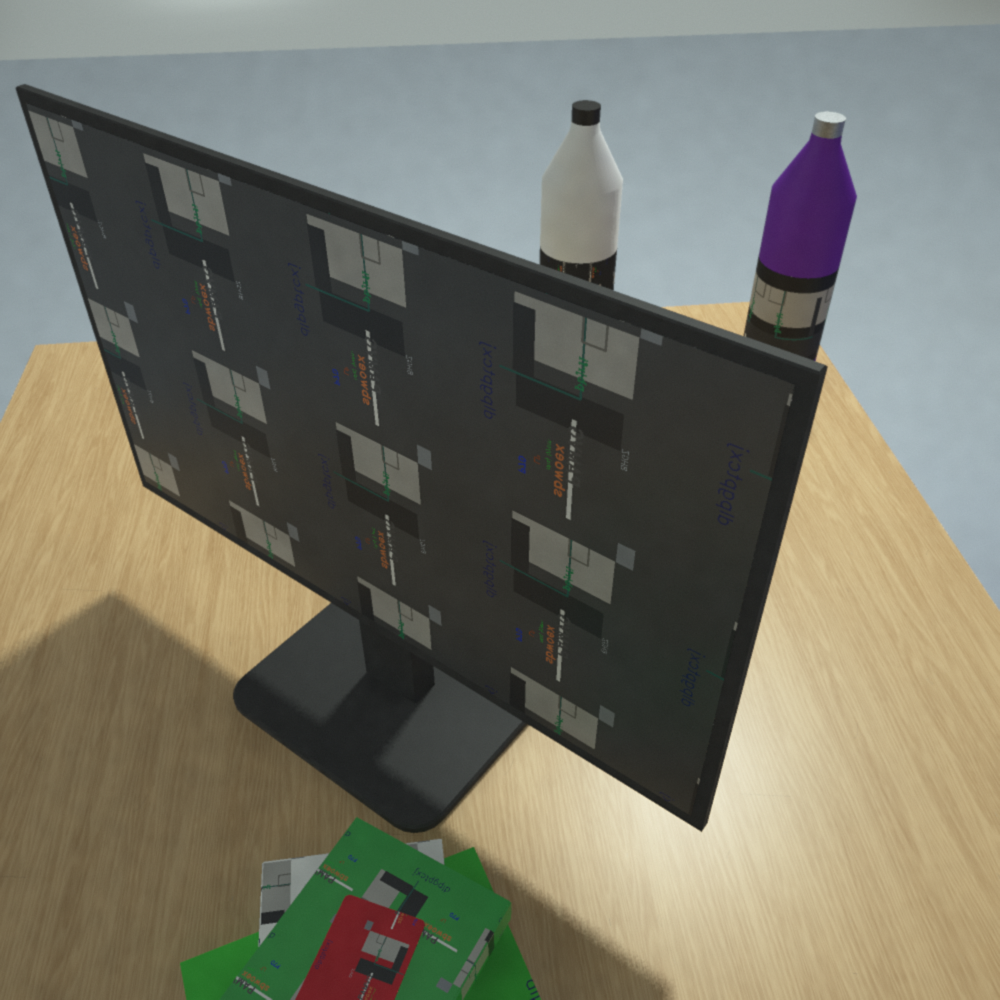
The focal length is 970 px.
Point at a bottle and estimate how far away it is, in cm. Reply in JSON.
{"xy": [803, 243], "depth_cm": 102.0}
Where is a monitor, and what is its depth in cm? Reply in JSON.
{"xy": [438, 468], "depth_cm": 58.6}
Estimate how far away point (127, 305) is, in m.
0.716
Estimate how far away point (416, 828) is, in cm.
71.8
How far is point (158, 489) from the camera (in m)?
0.865
